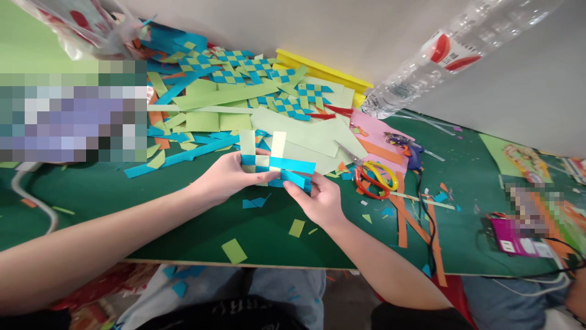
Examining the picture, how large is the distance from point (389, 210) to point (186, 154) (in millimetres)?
416

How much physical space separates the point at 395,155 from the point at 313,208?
1.049 ft

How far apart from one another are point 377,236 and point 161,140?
0.452 meters

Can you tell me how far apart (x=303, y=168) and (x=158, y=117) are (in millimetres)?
293

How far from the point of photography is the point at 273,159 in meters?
0.199

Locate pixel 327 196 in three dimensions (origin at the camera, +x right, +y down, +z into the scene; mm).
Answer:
(43, 55, 193)

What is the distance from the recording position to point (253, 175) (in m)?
0.176

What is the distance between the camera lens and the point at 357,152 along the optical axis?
0.337 m

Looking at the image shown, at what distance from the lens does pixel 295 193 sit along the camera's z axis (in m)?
0.188

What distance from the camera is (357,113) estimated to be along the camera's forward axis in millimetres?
398

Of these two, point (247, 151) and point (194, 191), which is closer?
point (194, 191)

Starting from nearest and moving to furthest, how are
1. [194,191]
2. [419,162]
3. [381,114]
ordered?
[194,191]
[419,162]
[381,114]

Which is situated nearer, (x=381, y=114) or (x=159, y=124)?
(x=159, y=124)

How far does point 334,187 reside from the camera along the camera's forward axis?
0.196 m

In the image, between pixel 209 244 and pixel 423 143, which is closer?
pixel 209 244

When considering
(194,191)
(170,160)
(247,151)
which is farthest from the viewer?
(170,160)

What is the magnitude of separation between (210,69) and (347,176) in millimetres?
418

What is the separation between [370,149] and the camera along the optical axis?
1.173 feet

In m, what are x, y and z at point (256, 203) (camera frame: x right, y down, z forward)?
(-0.067, 0.083, 0.240)

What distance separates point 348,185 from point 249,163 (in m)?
0.212

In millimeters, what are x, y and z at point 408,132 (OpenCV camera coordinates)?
(343, -137, 436)

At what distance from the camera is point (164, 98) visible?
26.8cm

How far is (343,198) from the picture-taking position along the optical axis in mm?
288
